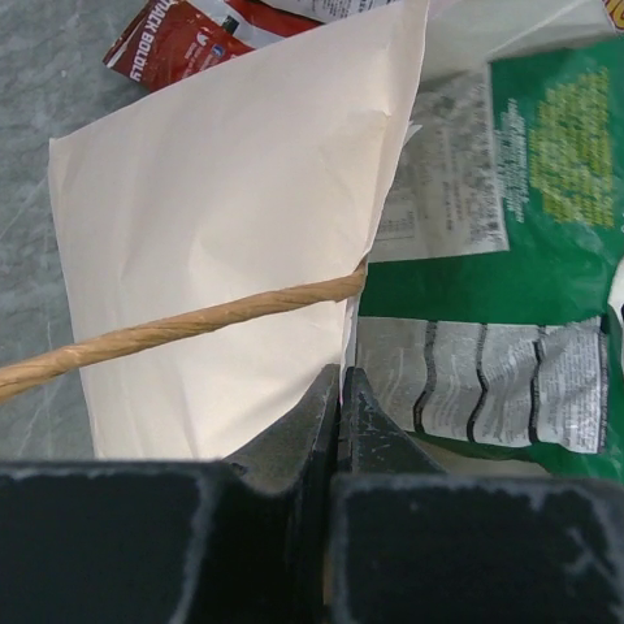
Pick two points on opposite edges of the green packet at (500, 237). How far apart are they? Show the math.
Physical span ≈ 16.2 cm
Edges: (500, 457), (501, 59)
Apparent span = √((501 − 500)² + (457 − 59)²) = 398 px
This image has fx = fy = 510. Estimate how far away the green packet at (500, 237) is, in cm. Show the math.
Distance = focal length × physical span / apparent span = 510 × 16.2 / 398 = 20.8 cm
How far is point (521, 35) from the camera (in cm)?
18.7
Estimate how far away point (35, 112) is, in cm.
38.2
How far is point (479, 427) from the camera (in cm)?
22.0
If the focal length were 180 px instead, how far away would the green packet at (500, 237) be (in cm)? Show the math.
Distance = focal length × physical span / apparent span = 180 × 16.2 / 398 = 7.3 cm
